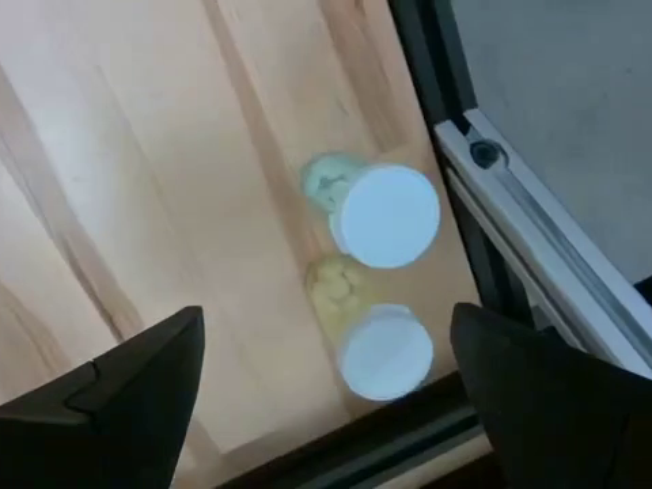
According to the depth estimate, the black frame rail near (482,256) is 18.7 centimeters from the camera.
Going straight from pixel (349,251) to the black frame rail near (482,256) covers 9.8 centimeters.
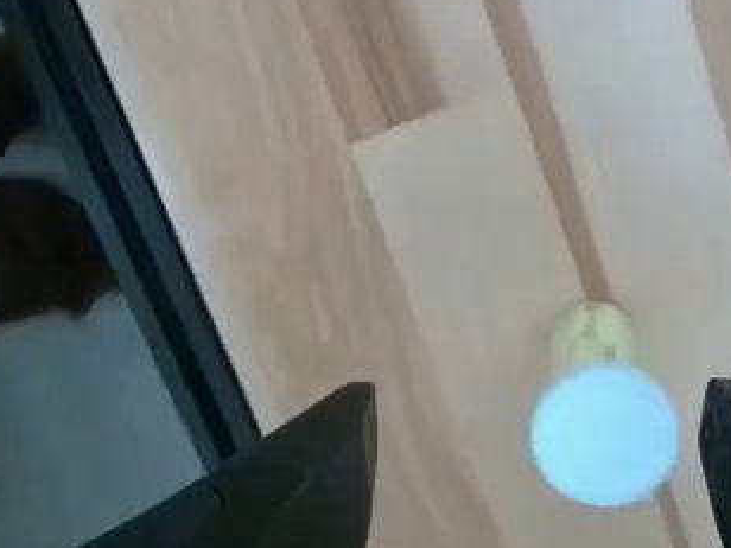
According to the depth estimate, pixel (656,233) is 17.8 centimeters from the camera.
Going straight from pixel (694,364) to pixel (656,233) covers 3.4 centimeters.
